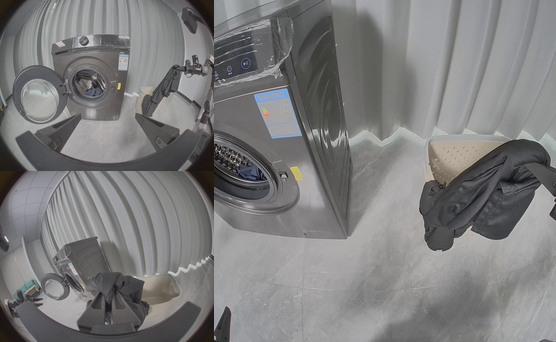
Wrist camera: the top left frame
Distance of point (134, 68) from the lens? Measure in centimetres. 94.6 cm
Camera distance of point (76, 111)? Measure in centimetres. 56.9 cm
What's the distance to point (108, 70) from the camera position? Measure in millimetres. 397 mm
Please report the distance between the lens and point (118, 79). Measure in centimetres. 41.5 cm
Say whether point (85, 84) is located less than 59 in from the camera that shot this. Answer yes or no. yes
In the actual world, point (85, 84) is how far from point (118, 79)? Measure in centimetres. 51.5 cm
